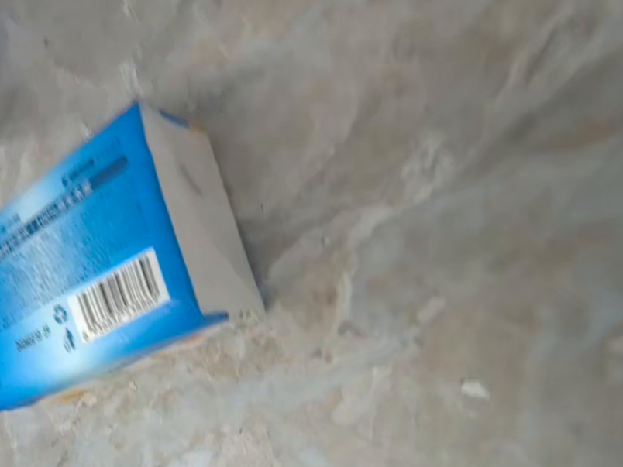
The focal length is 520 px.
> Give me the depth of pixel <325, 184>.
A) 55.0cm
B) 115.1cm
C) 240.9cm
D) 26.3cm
D
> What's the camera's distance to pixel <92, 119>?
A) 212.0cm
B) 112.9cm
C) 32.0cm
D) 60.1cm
C
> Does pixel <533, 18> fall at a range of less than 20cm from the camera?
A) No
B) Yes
A
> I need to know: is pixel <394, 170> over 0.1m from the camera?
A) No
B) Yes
B
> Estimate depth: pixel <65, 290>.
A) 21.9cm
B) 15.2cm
A
